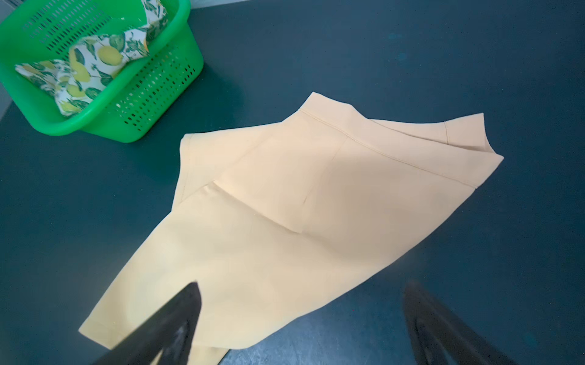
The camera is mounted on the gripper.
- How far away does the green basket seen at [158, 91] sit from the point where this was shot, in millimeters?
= 326
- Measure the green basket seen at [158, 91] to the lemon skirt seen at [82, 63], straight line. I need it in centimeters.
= 8.5
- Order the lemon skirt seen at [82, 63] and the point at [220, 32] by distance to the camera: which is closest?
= lemon skirt seen at [82, 63]
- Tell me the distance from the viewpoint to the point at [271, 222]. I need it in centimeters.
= 26.5
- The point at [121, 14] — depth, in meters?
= 0.435
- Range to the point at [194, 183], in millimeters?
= 304
